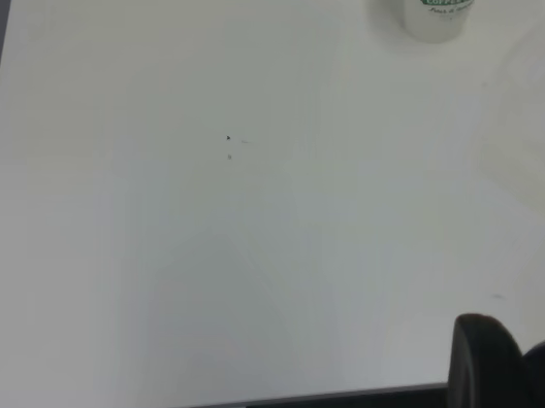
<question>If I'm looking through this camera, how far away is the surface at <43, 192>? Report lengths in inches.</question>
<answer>About 21.8 in.</answer>
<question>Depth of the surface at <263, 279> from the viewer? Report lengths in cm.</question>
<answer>Roughly 50.6 cm from the viewpoint.</answer>
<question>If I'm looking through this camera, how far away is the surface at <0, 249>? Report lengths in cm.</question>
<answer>I'd say 53.1 cm.</answer>
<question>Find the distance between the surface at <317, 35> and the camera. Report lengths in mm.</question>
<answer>Approximately 621 mm.</answer>
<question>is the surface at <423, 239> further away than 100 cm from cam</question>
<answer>no</answer>
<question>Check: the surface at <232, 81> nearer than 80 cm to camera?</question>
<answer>yes</answer>
